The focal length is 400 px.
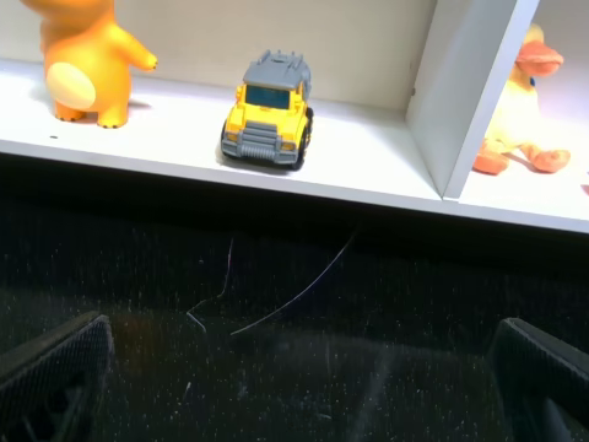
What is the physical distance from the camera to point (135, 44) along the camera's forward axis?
315 mm

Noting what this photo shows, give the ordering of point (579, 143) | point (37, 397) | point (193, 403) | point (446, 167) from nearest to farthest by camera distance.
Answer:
1. point (37, 397)
2. point (193, 403)
3. point (446, 167)
4. point (579, 143)

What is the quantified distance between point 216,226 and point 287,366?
0.555 ft

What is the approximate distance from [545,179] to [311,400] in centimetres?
27.1

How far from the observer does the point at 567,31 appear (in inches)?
14.27

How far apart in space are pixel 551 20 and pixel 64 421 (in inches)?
17.62

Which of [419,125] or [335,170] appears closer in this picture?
[335,170]

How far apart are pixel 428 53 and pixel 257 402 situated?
34.2 centimetres

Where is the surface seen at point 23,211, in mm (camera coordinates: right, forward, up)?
(-260, 369, 9)

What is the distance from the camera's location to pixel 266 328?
0.294 metres

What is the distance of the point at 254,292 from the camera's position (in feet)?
1.056

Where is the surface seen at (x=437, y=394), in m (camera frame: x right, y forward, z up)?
(0.094, 0.266, -0.115)

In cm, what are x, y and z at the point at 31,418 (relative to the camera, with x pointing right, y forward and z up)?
(-4.9, 7.2, -3.7)

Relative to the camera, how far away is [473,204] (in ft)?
0.978

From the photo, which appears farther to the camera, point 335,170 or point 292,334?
point 335,170

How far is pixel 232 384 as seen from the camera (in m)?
0.251

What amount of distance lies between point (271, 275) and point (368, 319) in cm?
8.8

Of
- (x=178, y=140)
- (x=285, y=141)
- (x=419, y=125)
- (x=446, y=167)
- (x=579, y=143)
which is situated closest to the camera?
(x=285, y=141)

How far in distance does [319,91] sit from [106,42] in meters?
0.234

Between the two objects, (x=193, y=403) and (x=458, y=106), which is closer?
(x=193, y=403)

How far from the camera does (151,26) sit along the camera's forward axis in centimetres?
42.1

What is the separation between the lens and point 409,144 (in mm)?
376

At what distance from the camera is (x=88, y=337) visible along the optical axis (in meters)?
0.090
